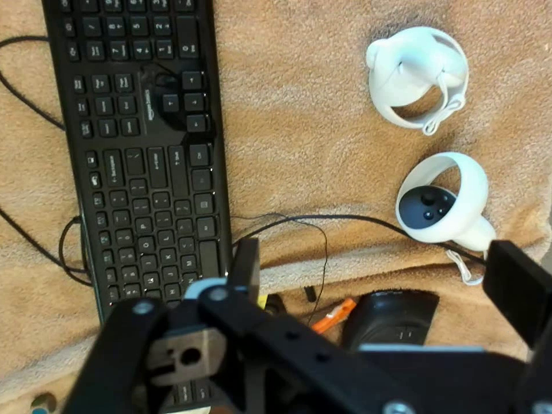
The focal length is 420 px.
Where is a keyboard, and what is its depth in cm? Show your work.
Location: (133, 48)
Edges: (71, 161), (222, 134)
Size in the image = sqrt((222 - 71)^2 + (161 - 134)^2) = 153 px
True size ≈ 13.7 cm
Distance from the camera = focal length * true size / size in the image = 420 * 13.7 / 153 = 37.6 cm
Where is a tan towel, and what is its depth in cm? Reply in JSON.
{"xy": [322, 160], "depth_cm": 44.0}
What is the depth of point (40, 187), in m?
0.41
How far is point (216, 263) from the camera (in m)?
0.43
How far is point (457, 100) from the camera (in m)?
0.31
